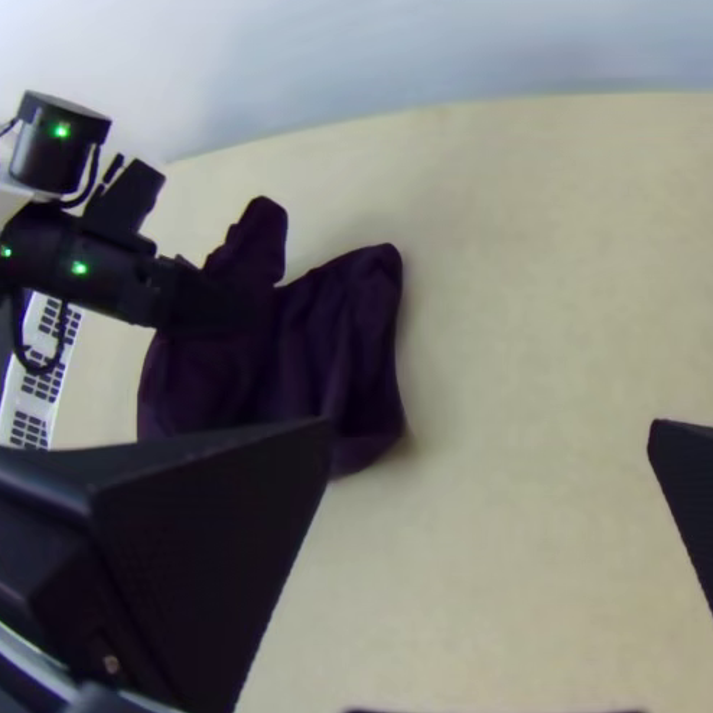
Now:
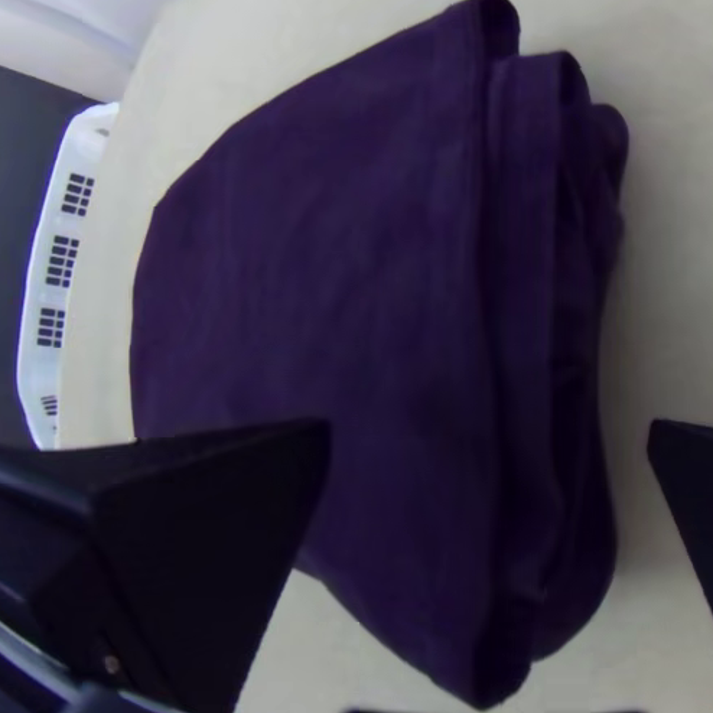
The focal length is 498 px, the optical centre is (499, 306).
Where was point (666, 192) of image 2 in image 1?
[423, 282]
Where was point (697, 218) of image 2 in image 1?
[435, 290]
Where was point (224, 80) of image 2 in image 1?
[204, 236]
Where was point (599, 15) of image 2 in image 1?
[402, 204]
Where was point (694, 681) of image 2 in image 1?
[464, 517]
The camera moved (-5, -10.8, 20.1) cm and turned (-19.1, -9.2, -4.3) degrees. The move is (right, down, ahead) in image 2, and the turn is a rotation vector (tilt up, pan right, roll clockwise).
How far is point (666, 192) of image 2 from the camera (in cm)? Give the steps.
Same point in image 1: (423, 282)
Lens distortion: too large to triangulate
Estimated depth ≈ 16.1 cm
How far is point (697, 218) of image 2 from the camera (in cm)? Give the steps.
Same point in image 1: (435, 290)
Lens distortion: too large to triangulate
Estimated depth ≈ 15.5 cm
